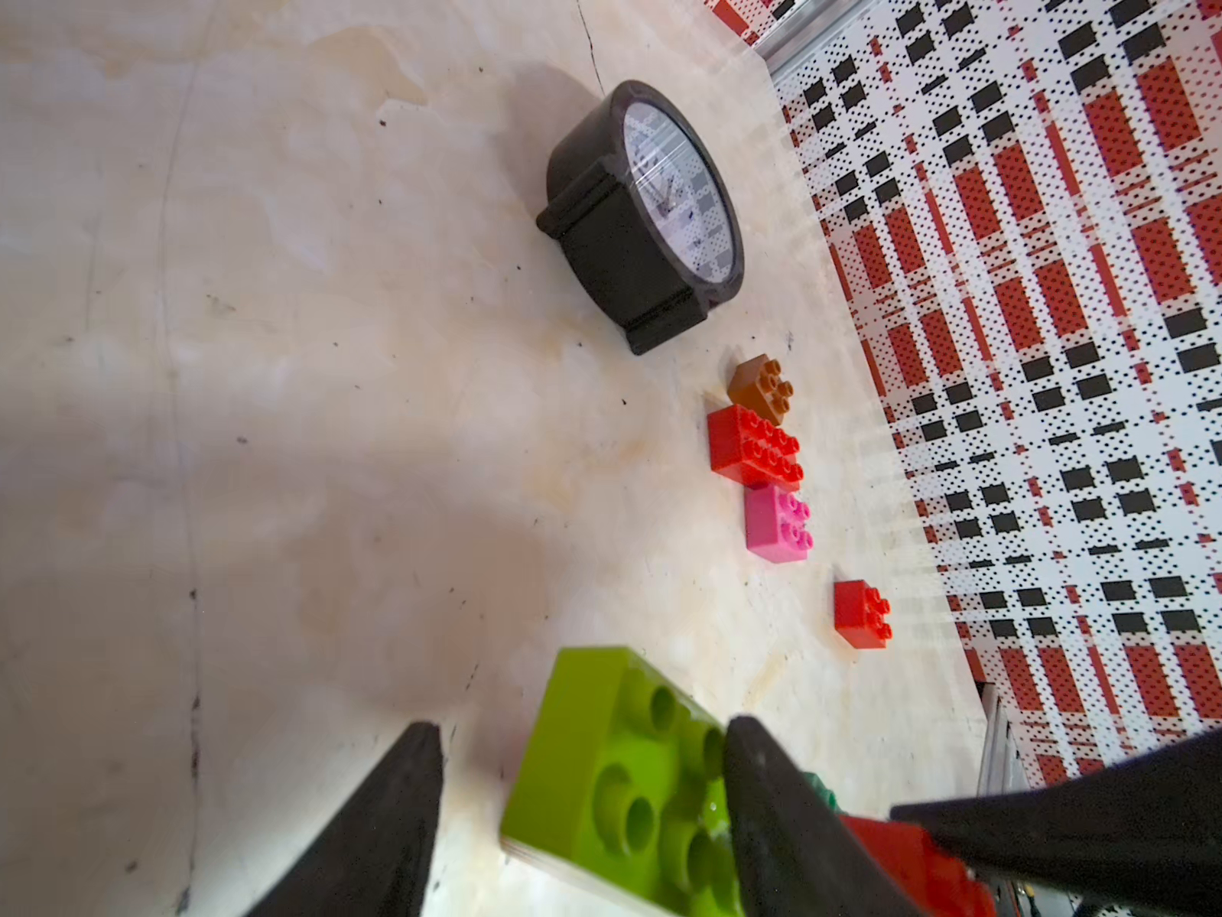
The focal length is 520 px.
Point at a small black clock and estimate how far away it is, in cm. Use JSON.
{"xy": [639, 221], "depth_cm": 21.2}
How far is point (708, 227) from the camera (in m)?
0.276
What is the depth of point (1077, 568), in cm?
53.1
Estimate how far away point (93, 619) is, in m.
0.101
